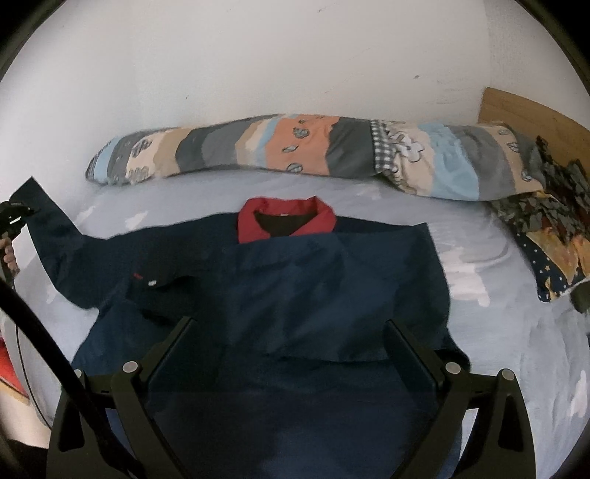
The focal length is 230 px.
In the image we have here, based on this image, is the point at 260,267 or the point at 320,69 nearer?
the point at 260,267

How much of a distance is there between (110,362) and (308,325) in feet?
0.95

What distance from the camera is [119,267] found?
0.36 meters

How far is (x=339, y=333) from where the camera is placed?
0.809 ft

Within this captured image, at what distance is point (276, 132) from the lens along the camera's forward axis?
1.892ft

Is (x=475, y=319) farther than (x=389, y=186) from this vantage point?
No

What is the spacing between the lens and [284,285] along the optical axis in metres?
0.30

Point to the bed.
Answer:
(516, 332)

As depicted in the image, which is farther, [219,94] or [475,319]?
[219,94]

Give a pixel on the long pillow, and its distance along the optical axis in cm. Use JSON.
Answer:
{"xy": [295, 150], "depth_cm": 54.9}

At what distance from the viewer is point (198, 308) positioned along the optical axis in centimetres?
27.8

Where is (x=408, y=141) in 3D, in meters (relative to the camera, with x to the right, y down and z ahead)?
(0.310, -0.295, 0.487)

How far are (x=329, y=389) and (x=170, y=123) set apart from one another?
1438 mm

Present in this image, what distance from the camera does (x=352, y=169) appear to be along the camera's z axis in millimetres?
525

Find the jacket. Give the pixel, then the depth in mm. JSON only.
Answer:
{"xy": [295, 295], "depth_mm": 285}

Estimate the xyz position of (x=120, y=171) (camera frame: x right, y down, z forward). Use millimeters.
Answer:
(-687, -330, 672)

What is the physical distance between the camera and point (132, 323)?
0.27 m

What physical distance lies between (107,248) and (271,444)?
1.753ft

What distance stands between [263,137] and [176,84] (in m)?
0.86

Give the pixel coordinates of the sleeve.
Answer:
[70, 254]

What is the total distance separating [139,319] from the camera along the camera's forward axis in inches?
10.62
